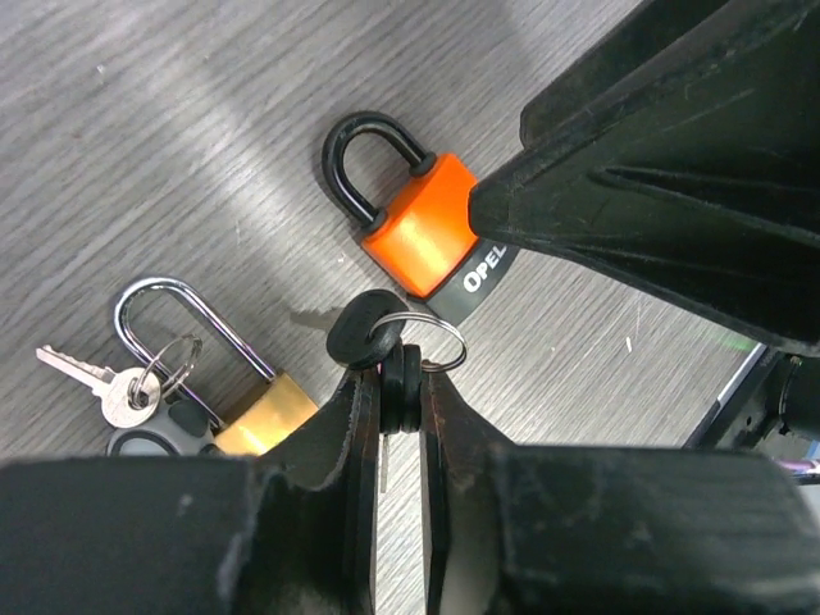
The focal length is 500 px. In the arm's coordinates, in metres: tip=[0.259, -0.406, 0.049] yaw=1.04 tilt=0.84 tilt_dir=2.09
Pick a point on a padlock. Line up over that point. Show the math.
Padlock: at (419, 237)
Going straight down, the gripper lands at: (356, 348)
Gap right in the picture ≈ 0.012 m
Gap up in the picture ≈ 0.038 m
Picture right, in the arm's axes = (cos(yaw), sin(yaw)) = (cos(1.04), sin(1.04)) = (0.506, 0.862)
Picture up, in the arm's axes = (-sin(yaw), cos(yaw)) = (-0.862, 0.506)
Move = gap right * picture right + gap up * picture up = 0.012 * (0.506, 0.862) + 0.038 * (-0.862, 0.506) = (-0.027, 0.030) m
Target = tip + move = (0.259, -0.406) + (-0.027, 0.030) = (0.232, -0.376) m
Distance to move = sqrt((-0.027)^2 + 0.030^2) = 0.040 m
Already lined up (within 0.02 m)? 0.040 >= 0.02, so no
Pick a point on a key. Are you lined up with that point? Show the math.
Key: at (354, 349)
Going straight down, the gripper lands at: (356, 348)
Gap right in the picture ≈ -0.019 m
Gap up in the picture ≈ 0.011 m
Picture right, in the arm's axes = (cos(yaw), sin(yaw)) = (cos(1.04), sin(1.04)) = (0.506, 0.862)
Picture up, in the arm's axes = (-sin(yaw), cos(yaw)) = (-0.862, 0.506)
Move = gap right * picture right + gap up * picture up = -0.019 * (0.506, 0.862) + 0.011 * (-0.862, 0.506) = (-0.019, -0.011) m
Target = tip + move = (0.259, -0.406) + (-0.019, -0.011) = (0.240, -0.417) m
Distance to move = sqrt((-0.019)^2 + (-0.011)^2) = 0.022 m
Lined up (within 0.02 m)? 0.022 >= 0.02, so no
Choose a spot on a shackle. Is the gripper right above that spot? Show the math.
Shackle: at (363, 122)
Going straight down, the gripper lands at: (356, 348)
Gap right in the picture ≈ -0.002 m
Gap up in the picture ≈ 0.073 m
Picture right, in the arm's axes = (cos(yaw), sin(yaw)) = (cos(1.04), sin(1.04)) = (0.506, 0.862)
Picture up, in the arm's axes = (-sin(yaw), cos(yaw)) = (-0.862, 0.506)
Move = gap right * picture right + gap up * picture up = -0.002 * (0.506, 0.862) + 0.073 * (-0.862, 0.506) = (-0.064, 0.035) m
Target = tip + move = (0.259, -0.406) + (-0.064, 0.035) = (0.195, -0.371) m
Distance to move = sqrt((-0.064)^2 + 0.035^2) = 0.073 m
Lined up (within 0.02 m)? 0.073 >= 0.02, so no
